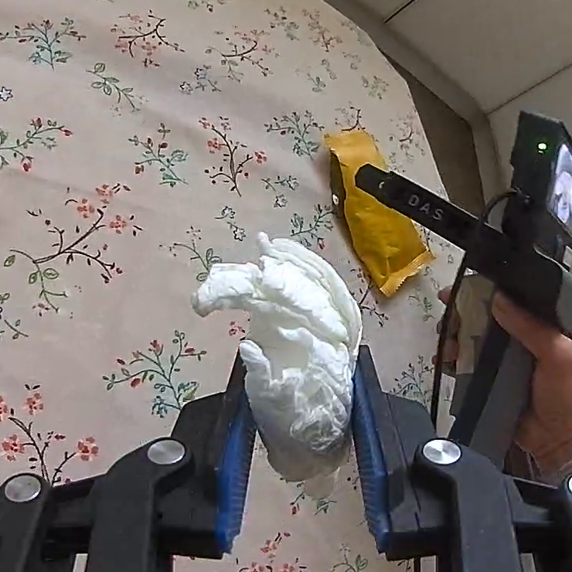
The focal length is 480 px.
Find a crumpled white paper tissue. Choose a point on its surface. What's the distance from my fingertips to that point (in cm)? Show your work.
Where the fingertips would meet: pixel (302, 370), depth ≈ 13.1 cm
Crumpled white paper tissue: pixel (294, 344), depth ≈ 10.3 cm
Forward = object depth - fingertip depth = 10.3 - 13.1 = -2.8 cm
Right of the fingertips ≈ -0.2 cm
Down from the fingertips ≈ -1.3 cm
Distance = √(forward² + right² + down²) = √((-2.8)² + (-0.2)² + (-1.3)²) = 3.1 cm
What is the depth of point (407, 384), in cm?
34.4
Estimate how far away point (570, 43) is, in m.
0.954
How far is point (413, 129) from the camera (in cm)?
49.7
